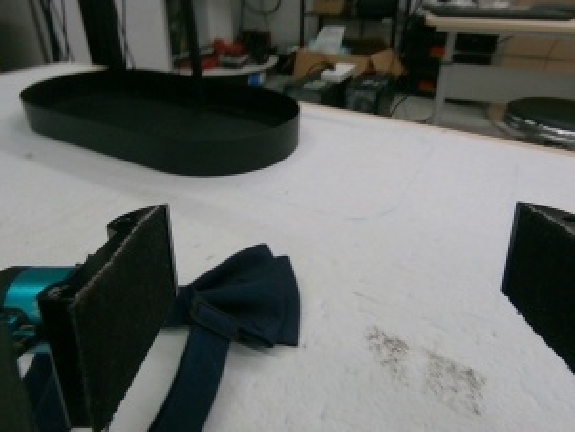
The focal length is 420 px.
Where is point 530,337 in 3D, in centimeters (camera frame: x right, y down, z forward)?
(11.2, 5.6, 18.9)

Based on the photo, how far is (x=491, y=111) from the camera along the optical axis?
246.9 centimetres

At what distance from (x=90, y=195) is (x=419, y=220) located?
0.228 meters

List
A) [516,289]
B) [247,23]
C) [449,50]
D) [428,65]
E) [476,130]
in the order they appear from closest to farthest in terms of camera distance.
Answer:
1. [516,289]
2. [449,50]
3. [476,130]
4. [428,65]
5. [247,23]

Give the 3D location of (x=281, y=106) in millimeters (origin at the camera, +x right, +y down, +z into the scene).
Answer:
(-5, -110, 414)

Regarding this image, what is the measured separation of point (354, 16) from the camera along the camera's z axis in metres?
3.045

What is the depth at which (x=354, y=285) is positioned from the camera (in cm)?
21.8

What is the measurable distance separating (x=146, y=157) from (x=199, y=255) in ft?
0.423

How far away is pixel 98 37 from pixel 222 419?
150.7cm

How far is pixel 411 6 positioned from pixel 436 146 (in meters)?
3.032

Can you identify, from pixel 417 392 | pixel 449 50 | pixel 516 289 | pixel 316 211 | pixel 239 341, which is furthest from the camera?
pixel 449 50

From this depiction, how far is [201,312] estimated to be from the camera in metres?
0.161

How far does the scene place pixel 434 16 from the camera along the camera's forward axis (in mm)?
1318

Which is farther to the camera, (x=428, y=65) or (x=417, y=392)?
(x=428, y=65)

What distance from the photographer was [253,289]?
0.633ft

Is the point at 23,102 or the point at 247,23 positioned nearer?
the point at 23,102

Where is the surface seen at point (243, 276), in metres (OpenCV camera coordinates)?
(-0.021, 0.029, 0.201)

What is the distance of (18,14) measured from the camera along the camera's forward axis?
6.545 ft

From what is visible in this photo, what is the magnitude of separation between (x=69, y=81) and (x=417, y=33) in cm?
269.5

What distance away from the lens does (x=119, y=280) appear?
0.250 ft

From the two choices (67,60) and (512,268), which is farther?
(67,60)

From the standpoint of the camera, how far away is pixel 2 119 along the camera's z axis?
1.419 feet

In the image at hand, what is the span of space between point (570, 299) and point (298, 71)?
9.463 feet
